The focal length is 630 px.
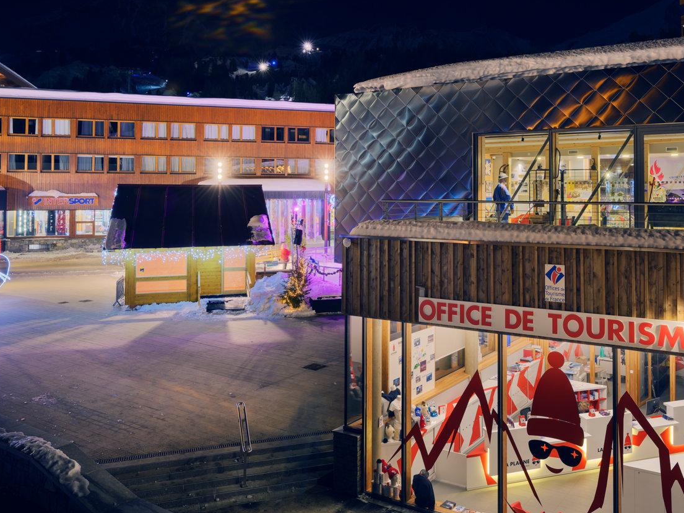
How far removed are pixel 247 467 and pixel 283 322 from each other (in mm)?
11064

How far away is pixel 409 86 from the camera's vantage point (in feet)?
47.0

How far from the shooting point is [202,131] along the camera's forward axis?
151 ft

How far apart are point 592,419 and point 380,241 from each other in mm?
5509

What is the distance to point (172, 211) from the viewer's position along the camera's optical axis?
23906 millimetres

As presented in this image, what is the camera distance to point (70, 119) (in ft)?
146

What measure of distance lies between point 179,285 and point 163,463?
1408 centimetres

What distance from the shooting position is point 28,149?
144 feet

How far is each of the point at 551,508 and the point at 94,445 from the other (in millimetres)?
8137

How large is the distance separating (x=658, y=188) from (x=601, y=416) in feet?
15.5

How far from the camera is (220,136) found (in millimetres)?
46399

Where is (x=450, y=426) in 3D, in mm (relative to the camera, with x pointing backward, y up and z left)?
(-10633, -2921, -1880)

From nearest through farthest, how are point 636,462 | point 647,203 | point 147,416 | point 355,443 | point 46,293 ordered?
point 647,203 → point 636,462 → point 355,443 → point 147,416 → point 46,293

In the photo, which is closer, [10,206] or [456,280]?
[456,280]

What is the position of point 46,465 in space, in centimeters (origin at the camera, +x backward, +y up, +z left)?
(-1091, -339, 472)

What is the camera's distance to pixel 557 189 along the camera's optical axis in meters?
12.4

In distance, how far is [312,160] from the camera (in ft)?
157

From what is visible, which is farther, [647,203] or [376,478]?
[376,478]

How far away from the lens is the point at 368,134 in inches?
603

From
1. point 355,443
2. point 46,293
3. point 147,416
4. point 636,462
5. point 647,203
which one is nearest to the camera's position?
point 647,203

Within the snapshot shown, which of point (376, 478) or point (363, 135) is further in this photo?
point (363, 135)

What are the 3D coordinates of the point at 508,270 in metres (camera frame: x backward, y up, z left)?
(-9.08, -0.21, -2.49)

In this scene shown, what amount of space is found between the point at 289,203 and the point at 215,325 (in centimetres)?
2385
